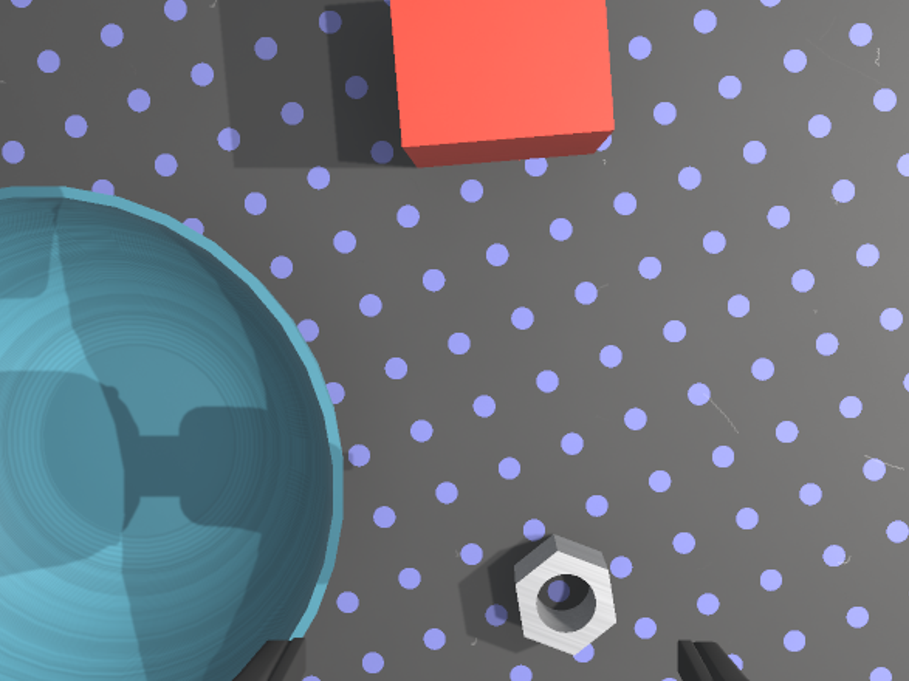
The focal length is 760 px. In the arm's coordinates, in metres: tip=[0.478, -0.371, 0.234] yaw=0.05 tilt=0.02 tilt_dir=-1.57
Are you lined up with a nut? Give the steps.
Nut: pixel (575, 619)
Going straight down, the gripper lands at: (492, 451)
Gap right in the picture ~ 0.029 m
Gap up in the picture ~ -0.058 m
Picture right, in the arm's axes = (cos(yaw), sin(yaw)) = (cos(0.05), sin(0.05)) = (0.999, 0.050)
Picture up, in the arm's axes = (-sin(yaw), cos(yaw)) = (-0.050, 0.999)
Move = gap right * picture right + gap up * picture up = 0.029 * (0.999, 0.050) + (-0.058) * (-0.050, 0.999) = (0.032, -0.056) m
Goal = tip + move = (0.478, -0.371) + (0.032, -0.056) = (0.510, -0.427) m
Distance to move = sqrt(0.032**2 + (-0.056)**2) = 0.064 m
Lined up (within 0.02 m)? 0.064 >= 0.02, so no
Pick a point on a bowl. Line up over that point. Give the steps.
Bowl: pixel (147, 449)
Going straight down, the gripper lands at: (492, 451)
Gap right in the picture ~ -0.123 m
Gap up in the picture ~ 0.002 m
Picture right, in the arm's axes = (cos(yaw), sin(yaw)) = (cos(0.05), sin(0.05)) = (0.999, 0.050)
Picture up, in the arm's axes = (-sin(yaw), cos(yaw)) = (-0.050, 0.999)
Move = gap right * picture right + gap up * picture up = -0.123 * (0.999, 0.050) + 0.002 * (-0.050, 0.999) = (-0.123, -0.004) m
Goal = tip + move = (0.478, -0.371) + (-0.123, -0.004) = (0.355, -0.375) m
Distance to move = sqrt((-0.123)**2 + (-0.004)**2) = 0.123 m
Lined up already (within 0.02 m)? 0.123 >= 0.02, so no
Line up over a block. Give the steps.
Block: pixel (502, 56)
Going straight down, the gripper lands at: (492, 451)
Gap right in the picture ~ 0.002 m
Gap up in the picture ~ 0.128 m
Picture right, in the arm's axes = (cos(yaw), sin(yaw)) = (cos(0.05), sin(0.05)) = (0.999, 0.050)
Picture up, in the arm's axes = (-sin(yaw), cos(yaw)) = (-0.050, 0.999)
Move = gap right * picture right + gap up * picture up = 0.002 * (0.999, 0.050) + 0.128 * (-0.050, 0.999) = (-0.004, 0.128) m
Goal = tip + move = (0.478, -0.371) + (-0.004, 0.128) = (0.474, -0.243) m
Distance to move = sqrt((-0.004)**2 + 0.128**2) = 0.128 m
Lined up already (within 0.02 m)? 0.128 >= 0.02, so no
